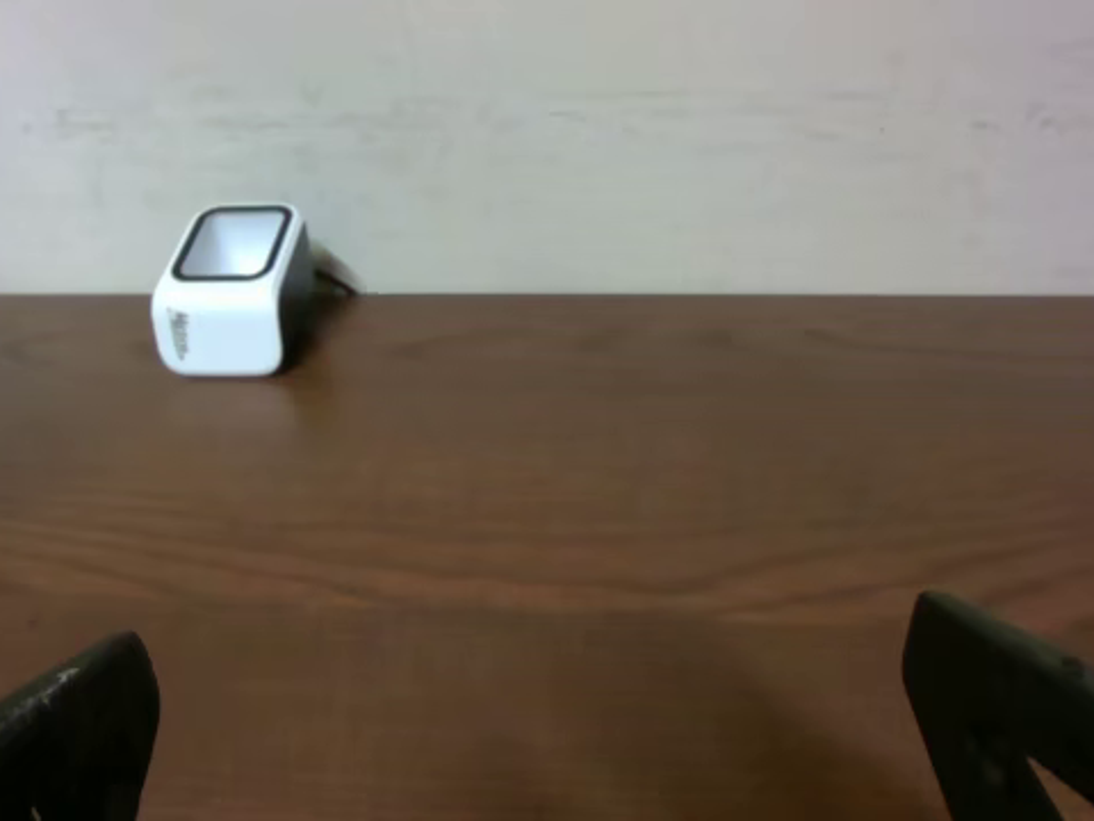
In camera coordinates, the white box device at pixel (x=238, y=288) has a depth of 19.0in.
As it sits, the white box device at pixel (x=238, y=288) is 3.4in tall.
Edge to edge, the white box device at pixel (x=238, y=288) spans 4.3in.
